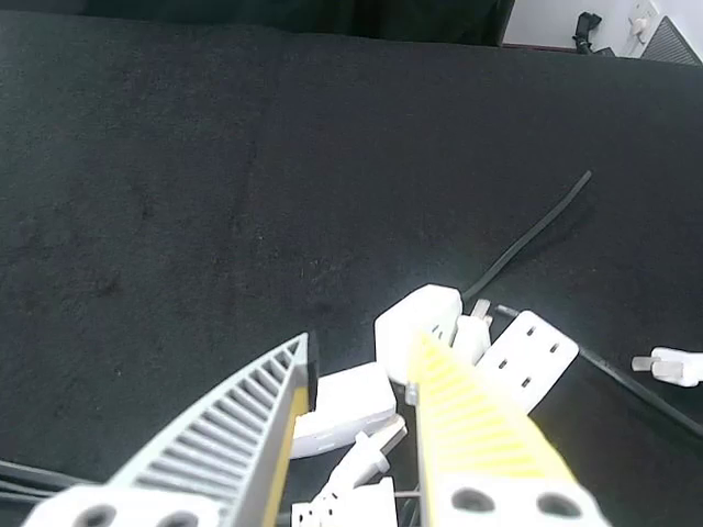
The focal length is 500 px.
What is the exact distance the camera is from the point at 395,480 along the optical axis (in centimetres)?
20.7

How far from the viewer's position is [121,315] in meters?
0.247

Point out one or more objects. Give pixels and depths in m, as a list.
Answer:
- small outlet block (343, 405): 0.197 m
- stray plug (368, 448): 0.197 m

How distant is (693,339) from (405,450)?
0.530 ft

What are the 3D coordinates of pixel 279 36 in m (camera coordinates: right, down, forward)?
(-0.049, -0.178, 0.403)

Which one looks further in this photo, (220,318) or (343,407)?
(220,318)

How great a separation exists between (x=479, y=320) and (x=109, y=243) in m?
0.198

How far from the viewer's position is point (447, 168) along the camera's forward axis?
0.321 metres

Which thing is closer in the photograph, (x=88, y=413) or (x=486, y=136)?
(x=88, y=413)

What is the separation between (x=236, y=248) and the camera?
274 millimetres

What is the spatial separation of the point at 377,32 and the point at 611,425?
14.14 inches

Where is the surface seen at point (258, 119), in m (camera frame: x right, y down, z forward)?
(-0.056, -0.095, 0.341)

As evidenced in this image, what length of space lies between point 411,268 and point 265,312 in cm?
8.2

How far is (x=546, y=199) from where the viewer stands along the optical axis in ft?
1.011

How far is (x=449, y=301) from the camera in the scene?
0.752 feet

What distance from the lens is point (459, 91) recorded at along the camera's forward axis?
370 mm

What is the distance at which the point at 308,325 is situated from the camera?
24.8 cm

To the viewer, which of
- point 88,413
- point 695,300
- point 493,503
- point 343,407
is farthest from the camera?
point 695,300
